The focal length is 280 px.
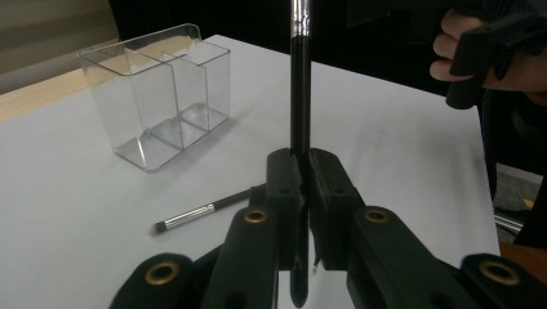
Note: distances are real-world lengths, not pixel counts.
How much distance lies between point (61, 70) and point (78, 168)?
1411 mm

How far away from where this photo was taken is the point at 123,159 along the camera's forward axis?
0.908 ft

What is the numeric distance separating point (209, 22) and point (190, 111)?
0.873m

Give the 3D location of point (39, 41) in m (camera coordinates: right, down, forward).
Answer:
(-1.033, -0.500, 1.224)

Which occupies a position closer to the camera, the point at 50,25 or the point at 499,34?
the point at 499,34

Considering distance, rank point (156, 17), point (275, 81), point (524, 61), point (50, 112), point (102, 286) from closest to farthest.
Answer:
point (102, 286) → point (524, 61) → point (50, 112) → point (275, 81) → point (156, 17)

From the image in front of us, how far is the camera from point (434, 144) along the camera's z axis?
0.352m

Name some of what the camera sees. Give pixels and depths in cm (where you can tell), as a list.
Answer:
- clear organizer [160, 97]
- brush handle [299, 97]: 8.7 cm

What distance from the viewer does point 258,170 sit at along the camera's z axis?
28.5cm

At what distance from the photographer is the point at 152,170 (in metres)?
0.267

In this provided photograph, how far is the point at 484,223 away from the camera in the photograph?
26.2cm

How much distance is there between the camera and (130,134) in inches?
9.77

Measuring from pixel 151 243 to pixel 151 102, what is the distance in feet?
0.370

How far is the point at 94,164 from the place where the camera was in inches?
10.55

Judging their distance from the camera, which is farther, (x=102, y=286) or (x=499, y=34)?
(x=102, y=286)

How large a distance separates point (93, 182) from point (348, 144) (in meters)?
0.268

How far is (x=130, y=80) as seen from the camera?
8.08 inches

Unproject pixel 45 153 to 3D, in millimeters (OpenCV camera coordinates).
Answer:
(-223, -1, 272)
